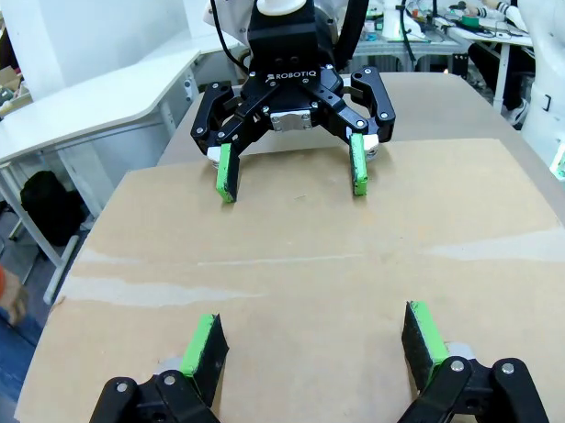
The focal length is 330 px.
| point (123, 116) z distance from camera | 703 mm |
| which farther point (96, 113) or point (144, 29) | point (144, 29) |
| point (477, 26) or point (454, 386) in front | point (454, 386) |
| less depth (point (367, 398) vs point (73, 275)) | point (367, 398) |
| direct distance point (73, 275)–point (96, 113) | 735 mm |
